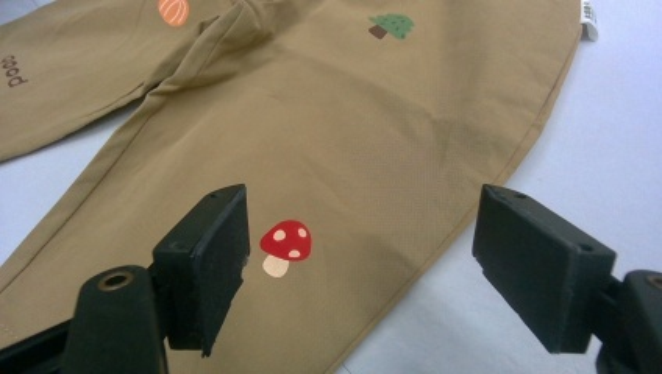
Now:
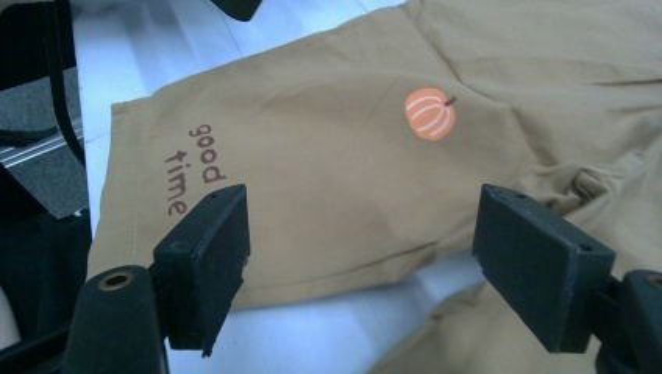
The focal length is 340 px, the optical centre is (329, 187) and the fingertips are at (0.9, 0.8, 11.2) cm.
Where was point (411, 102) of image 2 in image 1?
[161, 3]
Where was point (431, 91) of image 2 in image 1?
out of view
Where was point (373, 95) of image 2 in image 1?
[136, 6]
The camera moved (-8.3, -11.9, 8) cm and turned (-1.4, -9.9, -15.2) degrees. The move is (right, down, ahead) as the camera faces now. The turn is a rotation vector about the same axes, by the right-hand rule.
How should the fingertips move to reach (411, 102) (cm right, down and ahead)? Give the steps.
Same point in image 1: (161, 3)
Lens distortion: small
With the camera's turn undone = (161, 3) rotated by (1.4, 9.9, 15.2) degrees = (278, -26)
Parallax in x = 278 − 411 = -133 px
Pixels from centre = 278 − 329 = -51 px
Depth = (focal length × move right − pixels from centre × move ahead) / parallax = (340 × (-8.3) − (-51) × 8) / (-133) = (-2822 − (-408)) / (-133) = -2414 / (-133) = 18.2 cm
Right of the camera = (x − centre x) × depth / focal length = (411 − 329) × 18.2 / 340 = 4.4 cm
Down from the camera = (y − centre y) × depth / focal length = (102 − 187) × 18.2 / 340 = -4.5 cm
Offset = (right, down, depth) − fingertips = (4.4, -4.5, 18.2) − (0.9, 0.8, 11.2) = (3.5, -5.3, 7.0) cm
Between the fingers? no
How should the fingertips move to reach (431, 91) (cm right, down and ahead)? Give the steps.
Same point in image 1: out of view, so can't triangulate
Estimated depth ≈ 17.6 cm
Right of the camera = (x − centre x) × depth / focal length = (431 − 329) × 17.6 / 340 = 5.3 cm
Down from the camera = (y − centre y) × depth / focal length = (91 − 187) × 17.6 / 340 = -5.0 cm
Offset = (right, down, depth) − fingertips = (5.3, -5.0, 17.6) − (0.9, 0.8, 11.2) = (4.4, -5.8, 6.4) cm
Between the fingers? no
